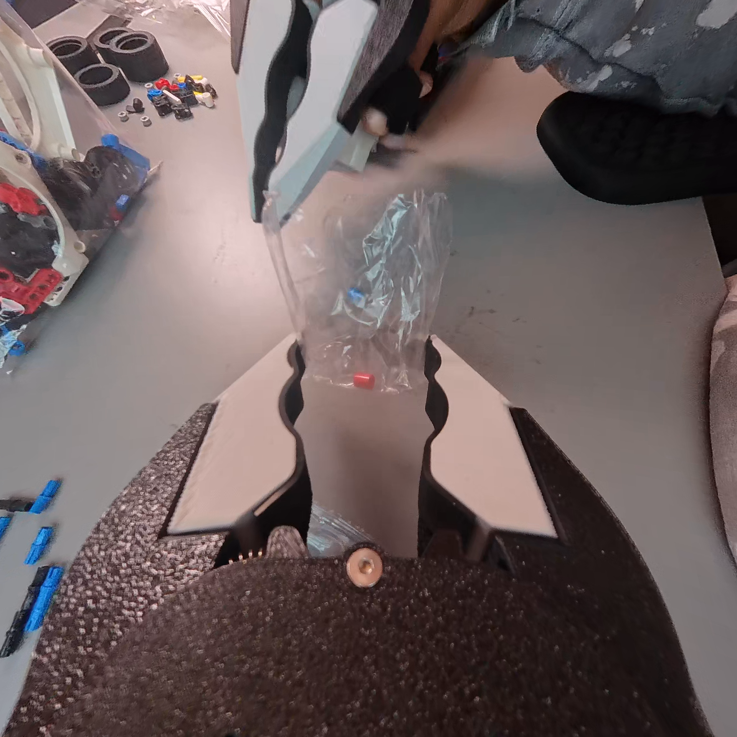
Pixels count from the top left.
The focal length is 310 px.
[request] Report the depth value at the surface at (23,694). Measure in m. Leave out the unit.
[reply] 0.099
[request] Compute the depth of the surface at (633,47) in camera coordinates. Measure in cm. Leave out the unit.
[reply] 19.6
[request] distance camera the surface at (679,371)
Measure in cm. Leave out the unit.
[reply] 18.3
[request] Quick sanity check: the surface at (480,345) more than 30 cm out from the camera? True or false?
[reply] False.
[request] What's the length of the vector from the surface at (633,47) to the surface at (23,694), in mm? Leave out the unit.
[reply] 426
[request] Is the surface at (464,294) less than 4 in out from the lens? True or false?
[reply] False.
